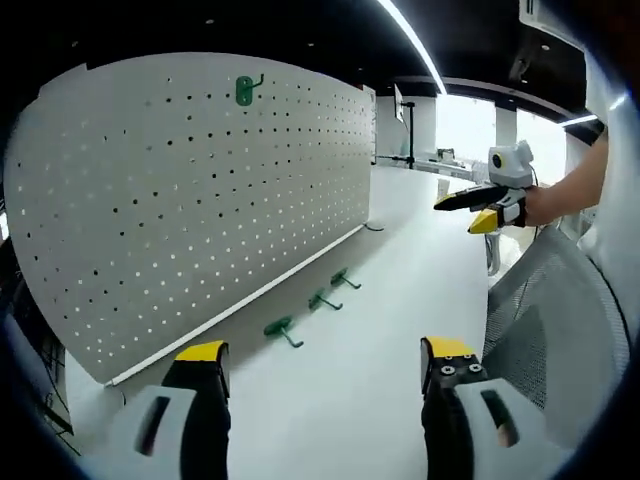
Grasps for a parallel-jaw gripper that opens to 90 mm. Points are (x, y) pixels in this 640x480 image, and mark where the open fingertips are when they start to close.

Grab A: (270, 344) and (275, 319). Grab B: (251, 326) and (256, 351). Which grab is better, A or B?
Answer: A

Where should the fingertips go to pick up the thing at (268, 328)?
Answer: [[278, 312], [289, 349]]

